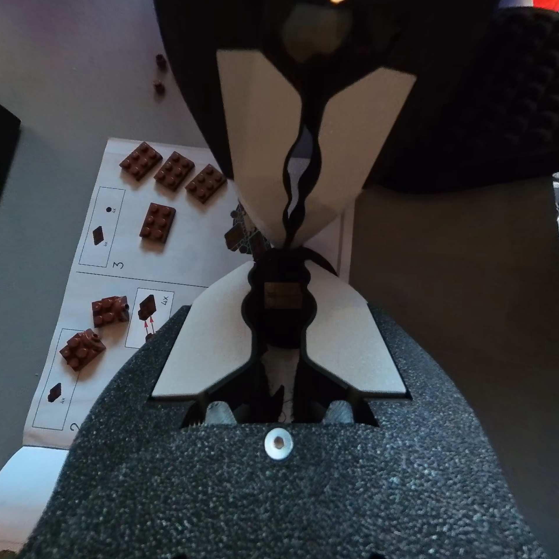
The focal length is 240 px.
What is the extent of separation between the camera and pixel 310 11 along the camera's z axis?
73 mm

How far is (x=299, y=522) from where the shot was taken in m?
0.040

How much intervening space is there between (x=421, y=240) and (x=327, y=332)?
0.120 m

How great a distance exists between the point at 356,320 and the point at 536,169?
186 mm

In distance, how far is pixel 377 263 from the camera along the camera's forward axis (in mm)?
156

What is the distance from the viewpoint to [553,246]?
0.161 metres

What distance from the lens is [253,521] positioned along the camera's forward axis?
0.040 metres

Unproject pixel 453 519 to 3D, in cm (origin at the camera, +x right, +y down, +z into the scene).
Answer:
(2.9, 4.0, 4.0)

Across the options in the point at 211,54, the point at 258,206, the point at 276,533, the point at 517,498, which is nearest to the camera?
the point at 276,533

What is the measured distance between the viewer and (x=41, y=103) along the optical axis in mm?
170

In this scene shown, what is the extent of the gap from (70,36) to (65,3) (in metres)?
0.032

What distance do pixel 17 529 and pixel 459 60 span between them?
0.882 feet

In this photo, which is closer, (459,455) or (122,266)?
(459,455)

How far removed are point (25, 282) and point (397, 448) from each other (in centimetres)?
21.3

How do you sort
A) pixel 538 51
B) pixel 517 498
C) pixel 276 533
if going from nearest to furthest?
pixel 276 533 < pixel 517 498 < pixel 538 51

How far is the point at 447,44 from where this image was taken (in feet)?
0.223

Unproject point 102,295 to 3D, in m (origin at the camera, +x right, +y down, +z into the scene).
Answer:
(-0.112, 0.010, 0.149)

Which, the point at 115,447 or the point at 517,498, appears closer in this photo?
the point at 115,447

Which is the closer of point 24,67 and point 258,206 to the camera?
point 258,206

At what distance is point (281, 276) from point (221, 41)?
0.342 ft

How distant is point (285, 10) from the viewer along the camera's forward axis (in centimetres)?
6.2

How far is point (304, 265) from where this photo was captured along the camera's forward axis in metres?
0.119

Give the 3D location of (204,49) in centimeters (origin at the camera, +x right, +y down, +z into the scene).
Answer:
(-2.1, -6.5, 6.7)
